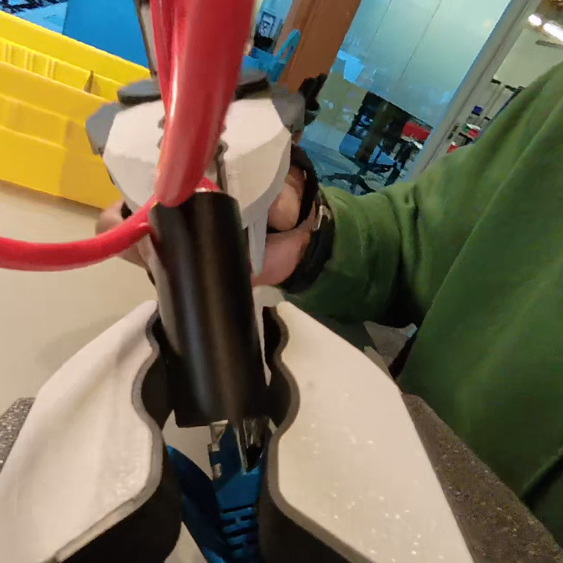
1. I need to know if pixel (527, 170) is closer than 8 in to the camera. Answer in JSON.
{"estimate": false}
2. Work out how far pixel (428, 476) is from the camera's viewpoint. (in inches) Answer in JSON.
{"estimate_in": 3.0}
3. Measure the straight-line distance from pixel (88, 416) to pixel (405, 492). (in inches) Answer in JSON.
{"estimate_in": 2.2}
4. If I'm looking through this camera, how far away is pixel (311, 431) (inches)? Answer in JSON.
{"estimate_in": 3.3}
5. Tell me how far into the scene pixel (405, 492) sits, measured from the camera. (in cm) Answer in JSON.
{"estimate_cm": 7.3}
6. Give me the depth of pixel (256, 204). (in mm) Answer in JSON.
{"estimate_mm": 150}
